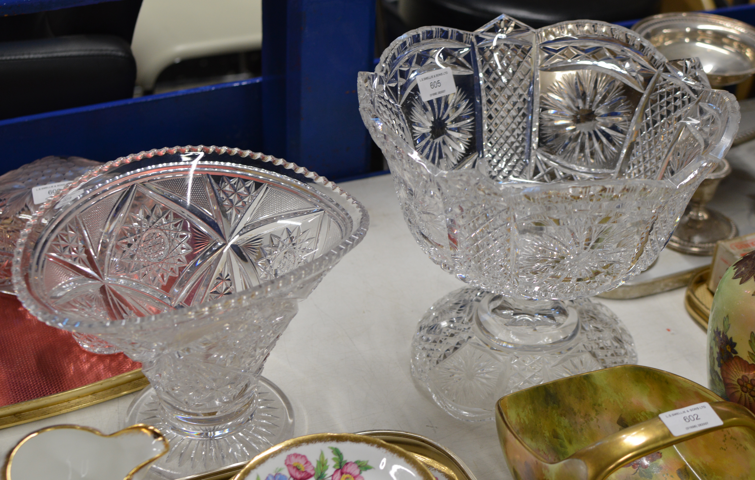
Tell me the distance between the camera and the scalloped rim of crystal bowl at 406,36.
75.1 cm
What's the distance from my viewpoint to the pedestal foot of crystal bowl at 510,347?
73.8 cm
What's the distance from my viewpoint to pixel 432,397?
74.7 cm
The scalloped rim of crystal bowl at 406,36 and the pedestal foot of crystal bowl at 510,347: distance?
26.2 cm
